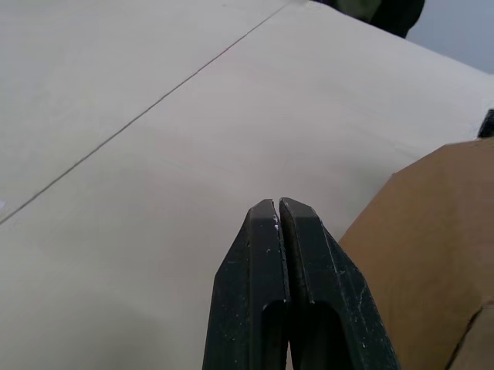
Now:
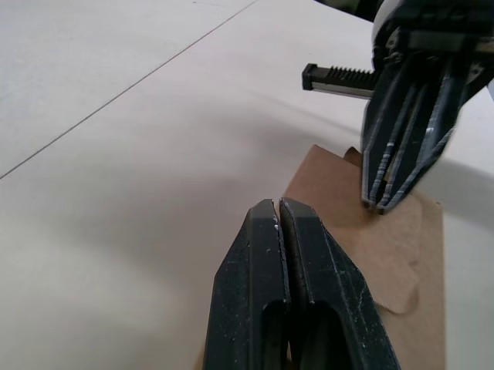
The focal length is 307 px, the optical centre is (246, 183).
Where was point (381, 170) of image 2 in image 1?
moved
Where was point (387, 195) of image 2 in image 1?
moved
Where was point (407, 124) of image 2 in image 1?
moved
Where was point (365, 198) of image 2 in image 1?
moved
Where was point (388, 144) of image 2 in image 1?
moved
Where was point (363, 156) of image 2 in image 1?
moved
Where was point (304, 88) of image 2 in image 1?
moved
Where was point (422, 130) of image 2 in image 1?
moved
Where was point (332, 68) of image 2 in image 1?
moved
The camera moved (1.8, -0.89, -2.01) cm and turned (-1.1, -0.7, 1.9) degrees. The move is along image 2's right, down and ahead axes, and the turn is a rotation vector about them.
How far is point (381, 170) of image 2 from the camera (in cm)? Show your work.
Match in image 1: it moved, so can't triangulate
Depth ≈ 10.3 cm
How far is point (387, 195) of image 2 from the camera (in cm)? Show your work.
Match in image 1: it moved, so can't triangulate
Depth ≈ 9.9 cm
